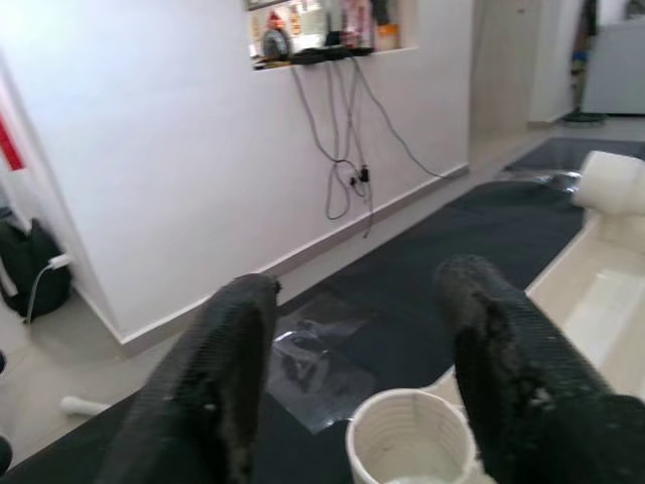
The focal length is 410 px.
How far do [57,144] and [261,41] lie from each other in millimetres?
769

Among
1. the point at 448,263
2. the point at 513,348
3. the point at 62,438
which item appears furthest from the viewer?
the point at 62,438

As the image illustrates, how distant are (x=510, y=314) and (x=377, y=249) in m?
0.395

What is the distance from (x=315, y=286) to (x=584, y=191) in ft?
0.841

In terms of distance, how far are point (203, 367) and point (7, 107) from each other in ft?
4.555

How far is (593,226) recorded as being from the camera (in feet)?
1.115

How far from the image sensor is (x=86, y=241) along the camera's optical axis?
47.61 inches

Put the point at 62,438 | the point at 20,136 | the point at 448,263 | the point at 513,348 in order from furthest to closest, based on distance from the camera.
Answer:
1. the point at 20,136
2. the point at 62,438
3. the point at 448,263
4. the point at 513,348

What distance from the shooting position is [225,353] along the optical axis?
0.069 meters

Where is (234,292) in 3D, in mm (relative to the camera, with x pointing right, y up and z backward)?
(-19, -12, -86)

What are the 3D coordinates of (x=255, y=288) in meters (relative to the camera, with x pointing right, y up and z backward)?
(-0.014, -0.011, -0.088)

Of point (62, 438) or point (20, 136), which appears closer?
point (62, 438)

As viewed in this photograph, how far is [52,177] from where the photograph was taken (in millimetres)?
1115

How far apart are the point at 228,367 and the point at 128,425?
0.055 ft

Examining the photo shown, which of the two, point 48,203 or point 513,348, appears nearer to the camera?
point 513,348

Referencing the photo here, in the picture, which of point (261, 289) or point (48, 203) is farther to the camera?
point (48, 203)

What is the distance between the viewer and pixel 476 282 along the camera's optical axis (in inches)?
3.23

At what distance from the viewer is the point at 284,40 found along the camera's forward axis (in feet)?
5.261

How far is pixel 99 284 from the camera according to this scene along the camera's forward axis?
4.180 feet

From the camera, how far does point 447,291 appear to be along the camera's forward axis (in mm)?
90

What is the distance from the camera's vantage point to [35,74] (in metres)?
1.027

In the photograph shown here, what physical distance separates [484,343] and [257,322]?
0.044m

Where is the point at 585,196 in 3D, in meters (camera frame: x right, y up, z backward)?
(0.225, 0.036, -0.348)
